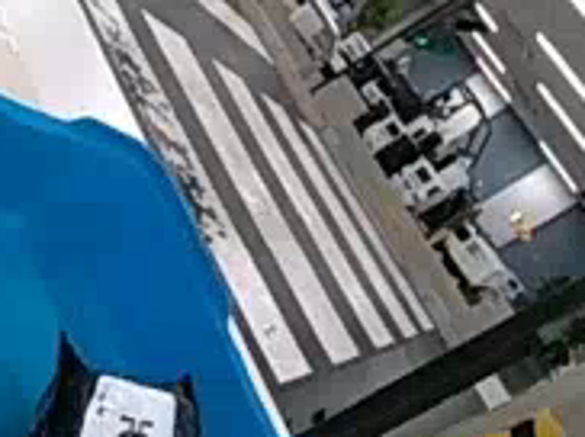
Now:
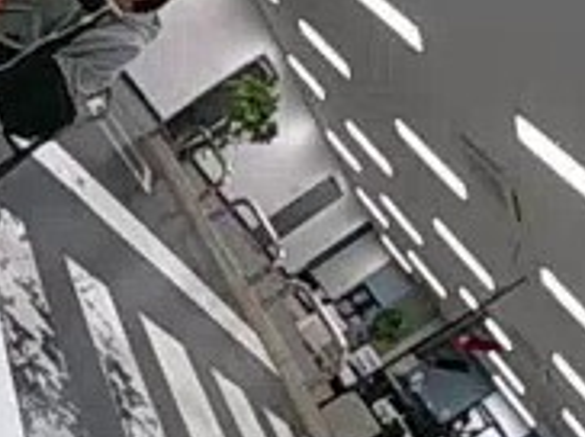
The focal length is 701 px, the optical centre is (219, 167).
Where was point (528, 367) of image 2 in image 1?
[511, 47]
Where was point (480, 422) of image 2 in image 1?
[460, 99]
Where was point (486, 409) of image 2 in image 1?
[467, 88]
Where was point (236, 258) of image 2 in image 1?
out of view
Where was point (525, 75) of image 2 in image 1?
out of view
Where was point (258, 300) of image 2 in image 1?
out of view
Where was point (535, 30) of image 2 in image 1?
out of view
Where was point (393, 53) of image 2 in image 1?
out of view
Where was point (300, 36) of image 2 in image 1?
out of view
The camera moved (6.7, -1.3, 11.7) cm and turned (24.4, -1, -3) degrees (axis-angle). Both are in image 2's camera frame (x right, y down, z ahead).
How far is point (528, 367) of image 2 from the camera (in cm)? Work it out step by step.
In image 1: (511, 47)
Lens distortion: small
Corrected for the turn = (511, 47) rotated by (-24.4, 1, 3) degrees = (531, 367)
Disparity in x = 531 - 528 = 3 px, too small to triangulate
Depth ≈ 845.6 cm
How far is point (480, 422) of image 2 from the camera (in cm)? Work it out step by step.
In image 1: (460, 99)
Lens distortion: small
Corrected for the turn = (460, 99) rotated by (-24.4, 1, 3) degrees = (483, 421)
Disparity in x = 483 - 480 = 3 px, too small to triangulate
Depth ≈ 874.1 cm
